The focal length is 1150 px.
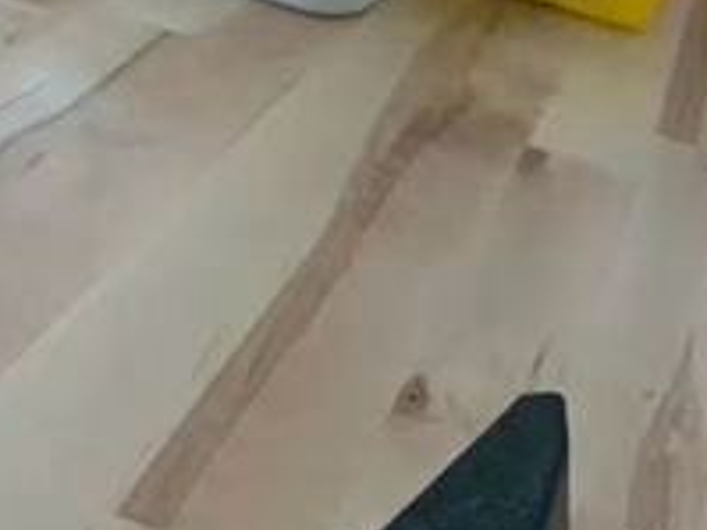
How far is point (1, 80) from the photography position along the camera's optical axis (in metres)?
0.407

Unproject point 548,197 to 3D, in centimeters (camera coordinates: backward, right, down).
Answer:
(-40.2, 7.0, -2.4)

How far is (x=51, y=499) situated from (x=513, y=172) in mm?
208

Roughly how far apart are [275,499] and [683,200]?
0.212 m

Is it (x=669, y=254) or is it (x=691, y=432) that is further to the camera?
(x=669, y=254)

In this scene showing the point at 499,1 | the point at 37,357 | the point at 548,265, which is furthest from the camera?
the point at 499,1

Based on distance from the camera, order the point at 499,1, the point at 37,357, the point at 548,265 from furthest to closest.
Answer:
1. the point at 499,1
2. the point at 548,265
3. the point at 37,357

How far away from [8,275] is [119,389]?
0.053 meters

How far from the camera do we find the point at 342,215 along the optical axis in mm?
375

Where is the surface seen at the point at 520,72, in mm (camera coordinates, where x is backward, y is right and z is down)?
(-480, 71, -81)

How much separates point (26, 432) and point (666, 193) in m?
0.242

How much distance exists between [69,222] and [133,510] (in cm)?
11.1

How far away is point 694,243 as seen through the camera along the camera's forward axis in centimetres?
39.2

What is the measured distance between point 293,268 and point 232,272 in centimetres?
1.8

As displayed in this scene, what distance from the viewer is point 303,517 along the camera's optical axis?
0.271 m

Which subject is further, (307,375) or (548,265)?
(548,265)

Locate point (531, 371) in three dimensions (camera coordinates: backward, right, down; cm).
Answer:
(-32.4, 5.1, 3.0)

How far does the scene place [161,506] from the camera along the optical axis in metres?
0.270

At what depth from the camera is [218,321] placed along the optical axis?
324 millimetres

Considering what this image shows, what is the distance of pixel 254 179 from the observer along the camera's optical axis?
0.382m

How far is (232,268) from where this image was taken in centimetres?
34.4

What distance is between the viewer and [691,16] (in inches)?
22.44

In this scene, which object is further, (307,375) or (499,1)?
(499,1)
